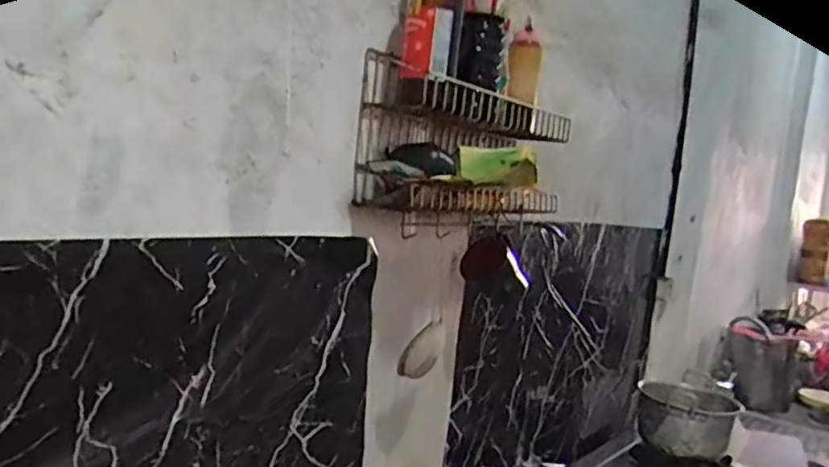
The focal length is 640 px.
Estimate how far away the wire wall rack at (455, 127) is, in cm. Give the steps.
Edge pixels: (355, 139), (568, 139)
True span ≈ 29.7 cm
Span in pixels = 568 - 355 = 213 px
Distance = focal length * true span / span in pixels = 640 * 29.7 / 213 = 89.2 cm
